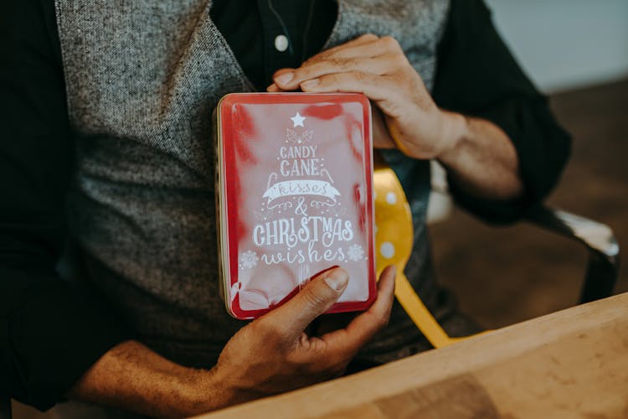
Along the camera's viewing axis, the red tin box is seventy-seven centimetres out.
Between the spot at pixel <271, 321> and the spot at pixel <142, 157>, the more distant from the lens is the spot at pixel <142, 157>.
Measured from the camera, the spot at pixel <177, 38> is eighty-five centimetres away.
